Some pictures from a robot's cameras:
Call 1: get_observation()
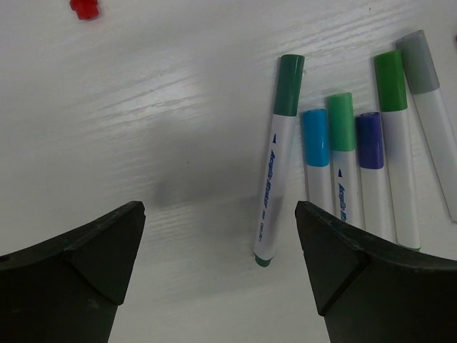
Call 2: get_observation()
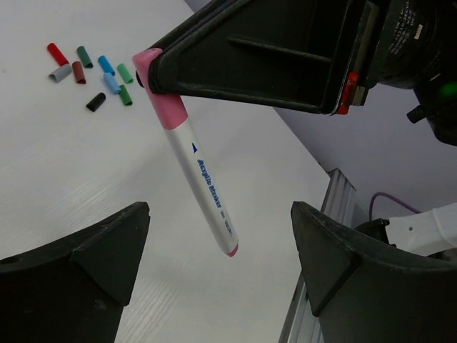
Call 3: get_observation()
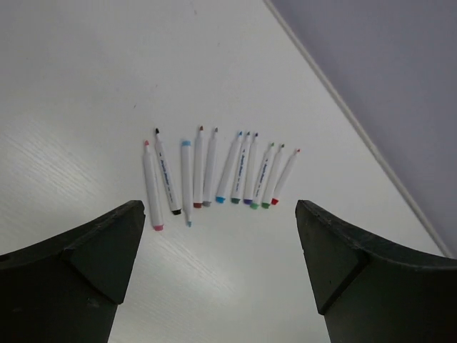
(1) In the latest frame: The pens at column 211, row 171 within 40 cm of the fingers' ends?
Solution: yes
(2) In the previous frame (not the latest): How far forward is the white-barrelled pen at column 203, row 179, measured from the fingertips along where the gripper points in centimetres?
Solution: 0.8
